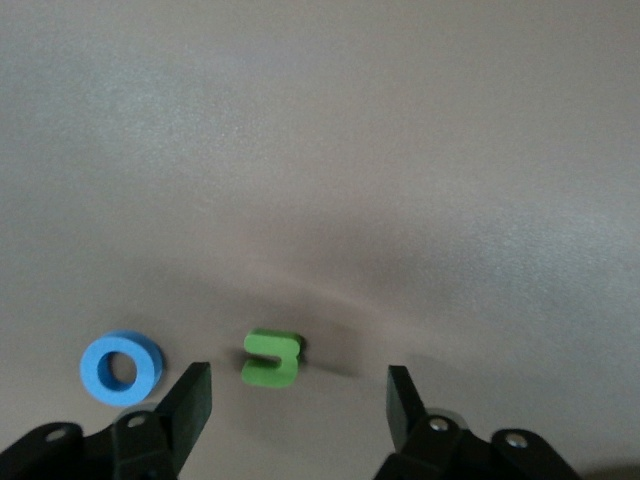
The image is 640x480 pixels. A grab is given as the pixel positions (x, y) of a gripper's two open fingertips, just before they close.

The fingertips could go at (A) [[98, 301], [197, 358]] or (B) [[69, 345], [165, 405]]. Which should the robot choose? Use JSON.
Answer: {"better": "B", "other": "slips"}

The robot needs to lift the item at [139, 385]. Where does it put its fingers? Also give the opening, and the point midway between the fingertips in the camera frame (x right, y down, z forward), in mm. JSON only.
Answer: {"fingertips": [[79, 320], [168, 408]], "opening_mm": 55, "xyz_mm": [-88, 54, 171]}

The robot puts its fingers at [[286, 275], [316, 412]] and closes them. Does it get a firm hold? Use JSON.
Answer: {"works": false, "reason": "slips"}

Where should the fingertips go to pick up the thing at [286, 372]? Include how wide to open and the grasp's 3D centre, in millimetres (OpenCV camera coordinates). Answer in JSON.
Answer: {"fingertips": [[220, 347], [323, 363]], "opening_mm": 46, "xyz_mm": [-22, 49, 171]}

